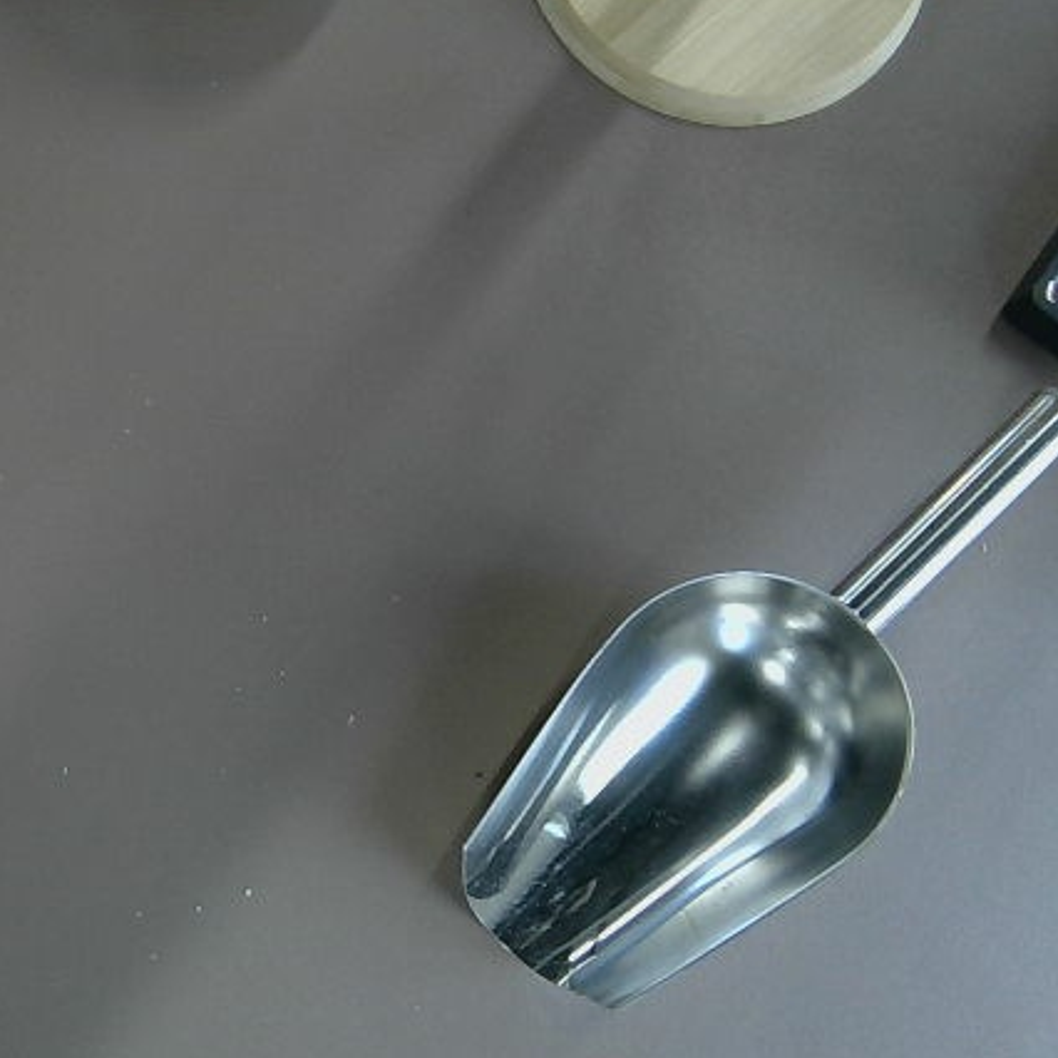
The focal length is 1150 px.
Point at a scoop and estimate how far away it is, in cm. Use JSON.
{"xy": [701, 781], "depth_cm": 35.8}
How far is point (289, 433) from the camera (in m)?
0.39
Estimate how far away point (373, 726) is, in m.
0.38
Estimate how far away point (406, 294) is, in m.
0.39
